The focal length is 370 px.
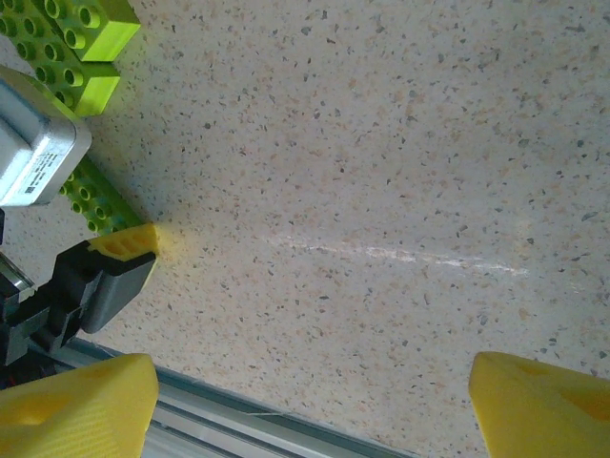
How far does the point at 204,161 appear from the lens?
0.673 ft

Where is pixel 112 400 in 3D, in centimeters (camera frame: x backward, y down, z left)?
(-7.4, 3.4, 3.9)

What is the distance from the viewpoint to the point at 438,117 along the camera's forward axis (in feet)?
0.486

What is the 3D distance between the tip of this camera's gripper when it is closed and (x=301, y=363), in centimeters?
14.6

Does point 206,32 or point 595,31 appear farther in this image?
point 206,32

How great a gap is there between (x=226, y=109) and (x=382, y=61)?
81 millimetres

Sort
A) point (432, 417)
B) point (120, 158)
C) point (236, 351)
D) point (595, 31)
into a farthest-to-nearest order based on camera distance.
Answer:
1. point (236, 351)
2. point (120, 158)
3. point (432, 417)
4. point (595, 31)

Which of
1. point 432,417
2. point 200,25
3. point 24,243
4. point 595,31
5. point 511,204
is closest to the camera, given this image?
point 595,31

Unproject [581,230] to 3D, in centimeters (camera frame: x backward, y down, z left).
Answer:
(-14.2, -0.1, -10.6)

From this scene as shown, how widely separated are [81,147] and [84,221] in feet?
0.465

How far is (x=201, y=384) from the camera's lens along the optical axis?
288 millimetres

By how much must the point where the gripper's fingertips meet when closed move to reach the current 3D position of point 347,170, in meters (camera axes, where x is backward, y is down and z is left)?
(-0.079, -0.063, -0.018)

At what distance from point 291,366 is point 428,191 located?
14.2 centimetres

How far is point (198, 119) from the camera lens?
0.644ft

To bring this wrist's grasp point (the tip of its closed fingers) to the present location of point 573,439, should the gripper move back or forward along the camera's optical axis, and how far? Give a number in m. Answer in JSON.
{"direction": "back", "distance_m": 0.033}

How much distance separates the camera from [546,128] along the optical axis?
0.441 ft

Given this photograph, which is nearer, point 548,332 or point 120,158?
point 548,332

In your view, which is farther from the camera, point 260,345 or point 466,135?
point 260,345

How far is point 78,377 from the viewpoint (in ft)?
0.248

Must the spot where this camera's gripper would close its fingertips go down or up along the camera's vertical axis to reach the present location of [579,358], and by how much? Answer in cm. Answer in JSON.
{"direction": "down", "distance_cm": 2.0}

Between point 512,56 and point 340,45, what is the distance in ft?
0.212

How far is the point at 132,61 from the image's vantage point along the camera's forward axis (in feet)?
0.657

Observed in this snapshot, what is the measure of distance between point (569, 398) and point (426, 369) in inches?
5.25

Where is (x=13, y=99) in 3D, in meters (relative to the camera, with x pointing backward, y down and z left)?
(-0.126, -0.045, 0.100)

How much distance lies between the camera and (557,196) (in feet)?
0.462

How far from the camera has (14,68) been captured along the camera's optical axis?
9.46 inches

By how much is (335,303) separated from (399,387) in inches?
2.34
